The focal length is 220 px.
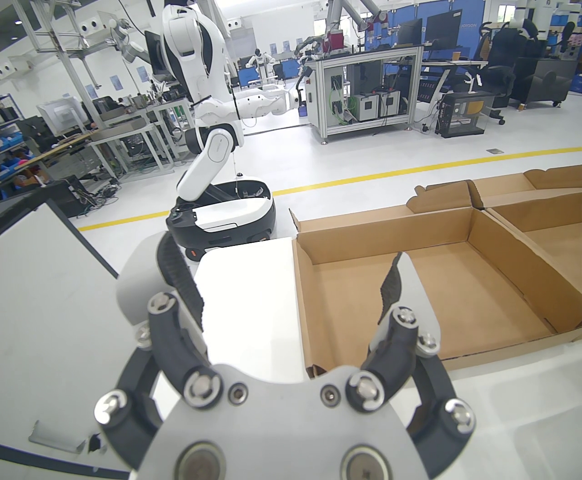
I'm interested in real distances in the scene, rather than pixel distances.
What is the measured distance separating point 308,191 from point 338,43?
2.084 m

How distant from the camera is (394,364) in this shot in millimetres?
69

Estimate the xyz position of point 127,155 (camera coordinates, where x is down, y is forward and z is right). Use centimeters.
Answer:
(-155.6, 374.9, -278.4)

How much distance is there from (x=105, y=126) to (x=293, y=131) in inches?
122.51

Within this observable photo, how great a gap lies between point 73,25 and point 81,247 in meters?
5.453

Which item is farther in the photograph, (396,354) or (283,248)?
(283,248)

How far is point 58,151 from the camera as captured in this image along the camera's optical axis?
276.5 centimetres

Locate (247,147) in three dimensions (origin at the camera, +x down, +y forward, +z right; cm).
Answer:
(-152.5, 345.1, -58.2)

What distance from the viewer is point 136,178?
10.911 ft

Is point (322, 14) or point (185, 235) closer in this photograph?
point (185, 235)

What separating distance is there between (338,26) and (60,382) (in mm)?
3949

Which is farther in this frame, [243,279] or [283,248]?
[283,248]

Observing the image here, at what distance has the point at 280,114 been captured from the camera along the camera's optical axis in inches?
40.62

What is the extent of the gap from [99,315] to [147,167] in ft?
12.963

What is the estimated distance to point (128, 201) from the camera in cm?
275.9

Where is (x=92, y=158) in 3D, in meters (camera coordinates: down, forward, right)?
(-1.426, 3.501, -3.243)

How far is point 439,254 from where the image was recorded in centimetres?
37.3

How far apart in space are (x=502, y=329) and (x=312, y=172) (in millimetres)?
2313

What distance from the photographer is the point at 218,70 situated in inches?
38.83

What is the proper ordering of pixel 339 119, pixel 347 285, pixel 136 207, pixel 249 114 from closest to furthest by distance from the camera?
pixel 347 285 < pixel 249 114 < pixel 136 207 < pixel 339 119

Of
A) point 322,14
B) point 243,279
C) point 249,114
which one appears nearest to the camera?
point 243,279

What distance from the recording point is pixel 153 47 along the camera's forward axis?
2.988 ft

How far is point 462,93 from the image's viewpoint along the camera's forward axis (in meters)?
2.301
